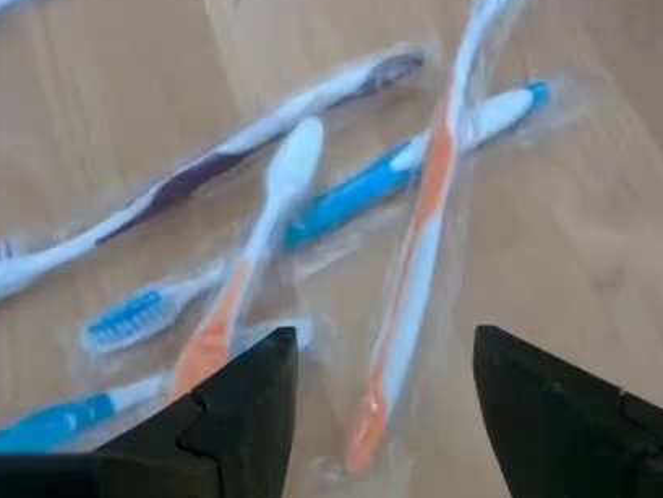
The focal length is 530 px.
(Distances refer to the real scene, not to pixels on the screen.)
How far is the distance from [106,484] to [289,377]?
5.8cm

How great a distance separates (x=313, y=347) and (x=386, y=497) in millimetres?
49

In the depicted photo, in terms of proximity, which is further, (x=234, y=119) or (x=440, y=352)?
(x=234, y=119)

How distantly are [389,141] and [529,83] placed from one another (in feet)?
0.19

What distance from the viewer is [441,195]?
17.1 cm

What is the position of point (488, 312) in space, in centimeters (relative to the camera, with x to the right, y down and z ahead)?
(5.1, 2.1, 16.9)

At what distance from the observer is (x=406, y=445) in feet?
0.51

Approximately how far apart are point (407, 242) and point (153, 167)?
96 millimetres

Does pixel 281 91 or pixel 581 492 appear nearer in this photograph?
pixel 581 492

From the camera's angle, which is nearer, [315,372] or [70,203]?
[315,372]

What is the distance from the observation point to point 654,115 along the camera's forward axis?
194mm

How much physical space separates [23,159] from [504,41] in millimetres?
191

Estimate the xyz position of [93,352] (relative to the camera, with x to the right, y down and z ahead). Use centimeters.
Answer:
(-7.6, 3.3, 16.5)

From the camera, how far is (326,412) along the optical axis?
6.26 inches

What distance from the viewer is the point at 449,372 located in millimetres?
163

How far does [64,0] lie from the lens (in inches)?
8.74

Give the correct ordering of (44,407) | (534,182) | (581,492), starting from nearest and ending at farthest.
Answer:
(581,492) < (44,407) < (534,182)

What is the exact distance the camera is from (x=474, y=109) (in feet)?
0.63

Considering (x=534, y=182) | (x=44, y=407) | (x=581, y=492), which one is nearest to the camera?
(x=581, y=492)

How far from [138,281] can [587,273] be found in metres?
0.15

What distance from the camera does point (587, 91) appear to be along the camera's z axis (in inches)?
7.82

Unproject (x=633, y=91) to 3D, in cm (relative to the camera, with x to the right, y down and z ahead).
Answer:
(11.5, -6.0, 19.8)

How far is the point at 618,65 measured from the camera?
7.97 inches
